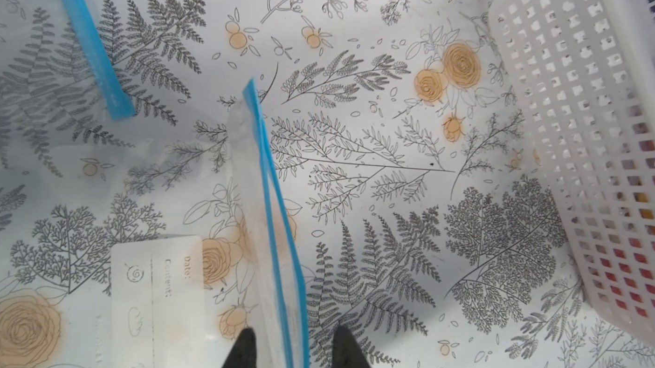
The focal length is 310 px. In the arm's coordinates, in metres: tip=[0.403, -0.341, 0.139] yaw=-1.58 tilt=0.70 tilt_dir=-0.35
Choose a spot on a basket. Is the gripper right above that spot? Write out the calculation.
Basket: pixel (610, 16)
Where the gripper would land: (242, 277)
Offset right in the image ≈ 0.196 m
Offset up in the image ≈ 0.144 m
Image right, in the arm's axes = (cos(yaw), sin(yaw)) = (cos(-1.58), sin(-1.58)) = (-0.009, -1.000)
Image up, in the arm's axes = (-sin(yaw), cos(yaw)) = (1.000, -0.009)
Move = offset right × image right + offset up × image up = 0.196 × (-0.009, -1.000) + 0.144 × (1.000, -0.009) = (0.142, -0.197) m
Goal = tip + move = (0.403, -0.341) + (0.142, -0.197) = (0.545, -0.538) m
Length of the move = √(0.142² + (-0.197)²) = 0.243 m
Lined up (within 0.02 m)? 0.243 ≥ 0.02, so no
